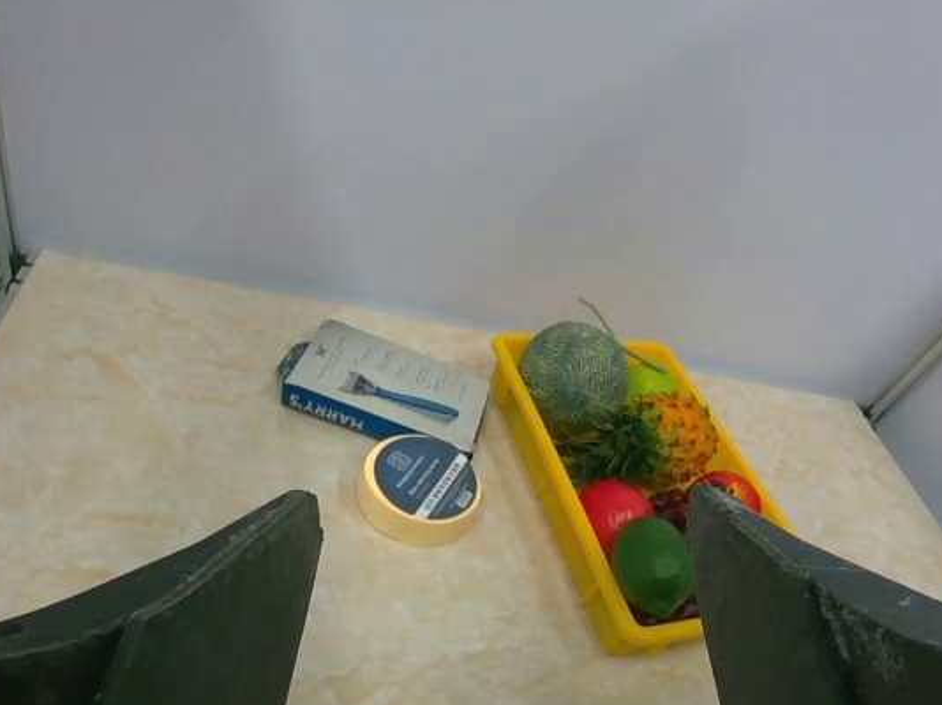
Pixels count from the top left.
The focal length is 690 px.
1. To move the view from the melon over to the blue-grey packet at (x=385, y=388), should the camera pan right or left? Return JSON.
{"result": "left"}
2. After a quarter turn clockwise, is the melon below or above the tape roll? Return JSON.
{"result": "below"}
